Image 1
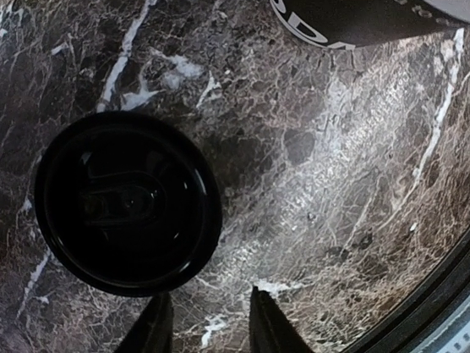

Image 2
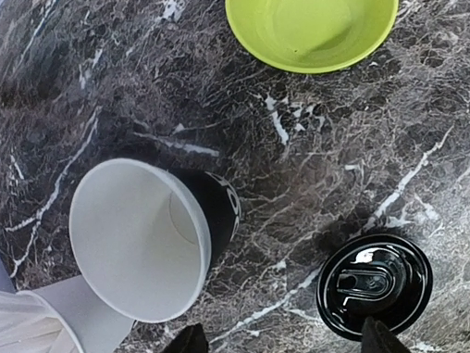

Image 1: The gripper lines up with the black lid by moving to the left.
